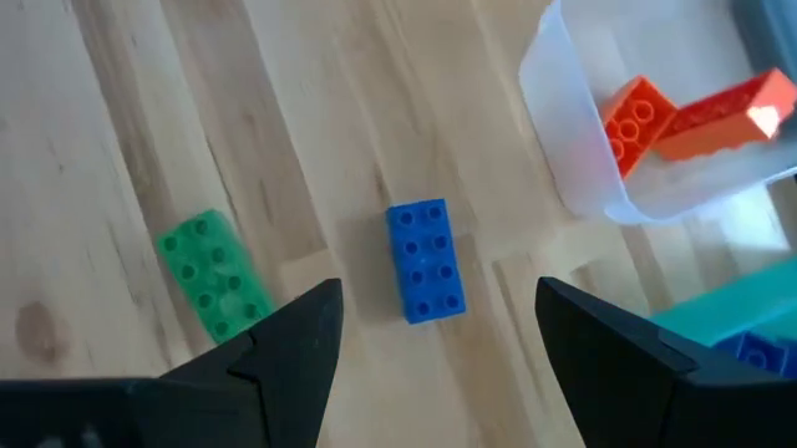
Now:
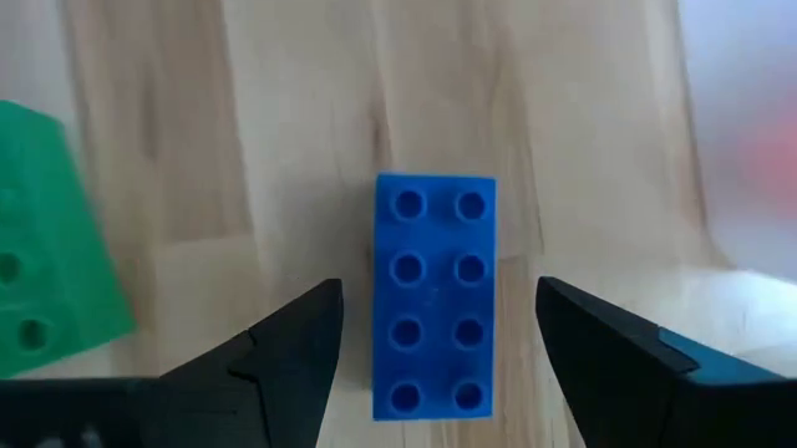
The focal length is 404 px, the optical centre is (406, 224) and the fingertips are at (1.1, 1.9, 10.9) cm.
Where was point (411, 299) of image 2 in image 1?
[415, 261]
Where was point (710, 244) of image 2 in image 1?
[565, 208]
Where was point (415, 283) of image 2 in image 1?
[415, 253]
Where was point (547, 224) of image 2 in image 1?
[478, 214]
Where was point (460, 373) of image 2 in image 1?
[445, 291]
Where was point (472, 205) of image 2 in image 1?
[435, 213]
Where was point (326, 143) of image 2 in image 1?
[355, 196]
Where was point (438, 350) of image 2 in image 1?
[433, 282]
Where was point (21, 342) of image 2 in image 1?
[246, 314]
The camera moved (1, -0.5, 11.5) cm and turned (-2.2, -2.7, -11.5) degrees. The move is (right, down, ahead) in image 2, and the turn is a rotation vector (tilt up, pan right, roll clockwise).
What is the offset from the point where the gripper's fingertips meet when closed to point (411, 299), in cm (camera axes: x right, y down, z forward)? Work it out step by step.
In image 1: (415, 261)
Lens distortion: small
Without the rotation = (415, 261) rotated by (2.2, 2.7, 11.5) degrees = (428, 249)
Parallax in y = 249 - 299 = -50 px
Pixels from centre = 249 - 224 = 25 px
Depth = (focal length × move down - pixels from centre × move ahead) / parallax = (404 × (-0.5) - 25 × 11.5) / (-50) = (-202 - 287.5) / (-50) = -489.5 / (-50) = 9.8 cm
Right of the camera = (x - centre x) × depth / focal length = (411 - 406) × 9.8 / 404 = 0.1 cm
Down from the camera = (y - centre y) × depth / focal length = (299 - 224) × 9.8 / 404 = 1.8 cm
Offset = (right, down, depth) - fingertips = (0.1, 1.8, 9.8) - (1.1, 1.9, 10.9) = (-1.0, -0.1, -1.1) cm
Would closing now pinch that exact spot? yes
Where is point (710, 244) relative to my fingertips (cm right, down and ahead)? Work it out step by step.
In image 1: (565, 208)
Lens distortion: small
Without the rotation = (565, 208) rotated by (2.2, 2.7, 11.5) degrees = (589, 227)
Parallax in x = 589 - 710 = -121 px
Pixels from centre = 589 - 406 = 183 px
Depth = (focal length × move right - pixels from centre × move ahead) / parallax = (404 × 1 - 183 × 11.5) / (-121) = (404 - 2104.5) / (-121) = -1700.5 / (-121) = 14.1 cm
Right of the camera ≈ 10.8 cm
Down from the camera ≈ 0.7 cm
Offset = (right, down, depth) - fingertips = (10.8, 0.7, 14.1) - (1.1, 1.9, 10.9) = (9.7, -1.2, 3.2) cm
Would closing now pinch that exact spot? no
